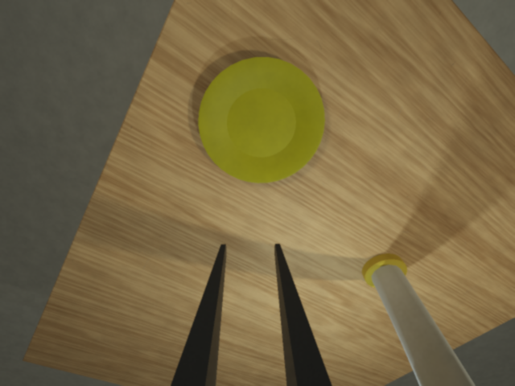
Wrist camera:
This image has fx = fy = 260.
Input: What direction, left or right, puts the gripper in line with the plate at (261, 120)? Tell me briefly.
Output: Going by the photo, right.
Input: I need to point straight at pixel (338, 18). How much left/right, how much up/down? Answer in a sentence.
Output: Shift it 11.5 cm right and 10.0 cm up.
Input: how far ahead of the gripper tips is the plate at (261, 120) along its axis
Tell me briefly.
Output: About 30.2 cm.
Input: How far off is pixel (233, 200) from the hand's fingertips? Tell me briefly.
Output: 35.2 cm away.
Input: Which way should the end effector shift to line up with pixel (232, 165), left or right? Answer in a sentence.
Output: The answer is left.
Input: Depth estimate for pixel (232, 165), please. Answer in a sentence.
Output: The depth is 41.4 cm.
